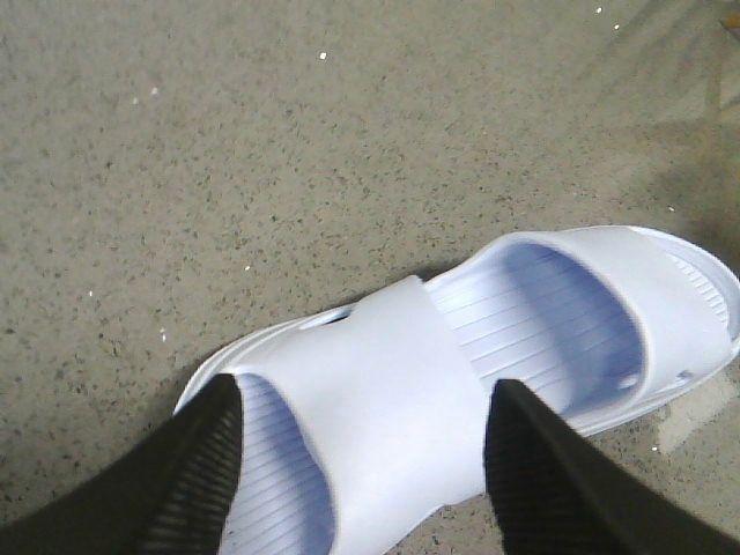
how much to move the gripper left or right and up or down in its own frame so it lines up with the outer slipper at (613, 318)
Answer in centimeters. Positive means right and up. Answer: [+11.7, -5.2]
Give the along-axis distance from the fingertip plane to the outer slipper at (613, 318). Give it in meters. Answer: 0.145
